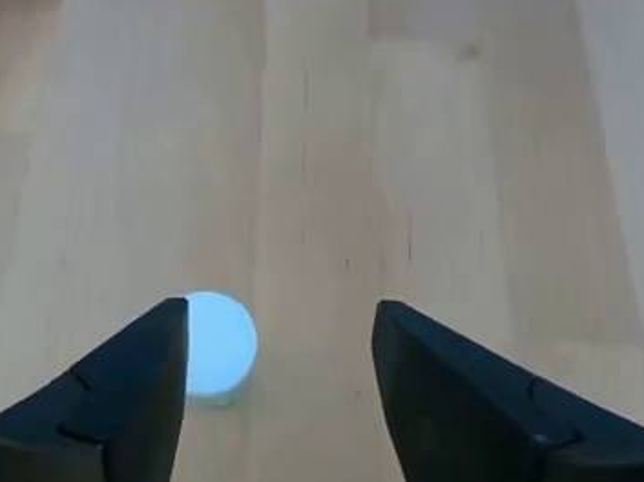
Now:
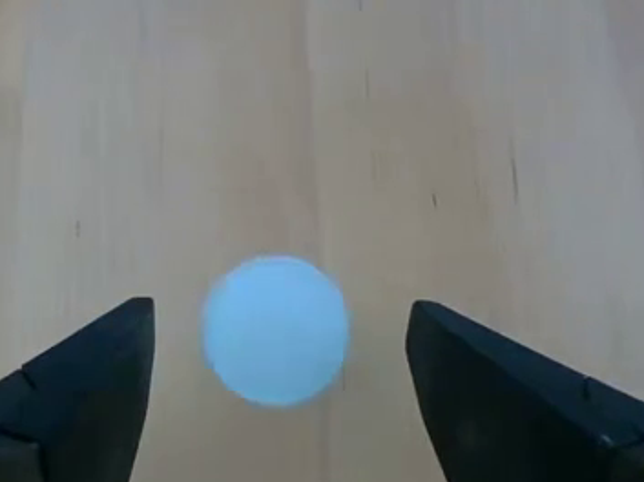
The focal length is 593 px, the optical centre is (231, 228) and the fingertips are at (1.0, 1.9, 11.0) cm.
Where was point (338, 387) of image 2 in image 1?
[251, 407]
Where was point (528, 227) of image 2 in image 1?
[413, 288]
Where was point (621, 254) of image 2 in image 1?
[482, 315]
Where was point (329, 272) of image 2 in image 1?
[253, 310]
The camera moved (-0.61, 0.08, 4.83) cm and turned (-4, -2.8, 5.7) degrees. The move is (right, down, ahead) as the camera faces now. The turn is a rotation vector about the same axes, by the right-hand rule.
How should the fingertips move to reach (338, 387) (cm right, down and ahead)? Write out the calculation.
Same point in image 1: (251, 407)
Lens distortion: small
Corrected for the turn = (251, 407) rotated by (4, 2.8, -5.7) degrees = (295, 359)
Shift in x = 295 - 338 = -43 px
Pixels from centre = 295 - 231 = 64 px
Depth = (focal length × move right - pixels from centre × move ahead) / shift = (593 × (-0.61) - 64 × 4.83) / (-43) = (-361.73 - 309.12) / (-43) = -670.85 / (-43) = 15.6 cm
Right of the camera = (x - centre x) × depth / focal length = (338 - 231) × 15.6 / 593 = 2.8 cm
Down from the camera = (y - centre y) × depth / focal length = (387 - 228) × 15.6 / 593 = 4.2 cm
Offset = (right, down, depth) - fingertips = (2.8, 4.2, 15.6) - (1.0, 1.9, 11.0) = (1.8, 2.3, 4.6) cm
Between the fingers? no
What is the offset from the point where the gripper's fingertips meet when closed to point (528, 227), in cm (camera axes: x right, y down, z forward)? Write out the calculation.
Same point in image 1: (413, 288)
Lens distortion: small
Corrected for the turn = (413, 288) rotated by (4, 2.8, -5.7) degrees = (448, 227)
Shift in x = 448 - 528 = -80 px
Pixels from centre = 448 - 231 = 217 px
Depth = (focal length × move right - pixels from centre × move ahead) / shift = (593 × (-0.61) - 217 × 4.83) / (-80) = (-361.73 - 1048.11) / (-80) = -1409.84 / (-80) = 17.6 cm
Right of the camera = (x - centre x) × depth / focal length = (528 - 231) × 17.6 / 593 = 8.8 cm
Down from the camera = (y - centre y) × depth / focal length = (227 - 228) × 17.6 / 593 = 0.0 cm
Offset = (right, down, depth) - fingertips = (8.8, 0.0, 17.6) - (1.0, 1.9, 11.0) = (7.8, -1.9, 6.6) cm
Between the fingers? no
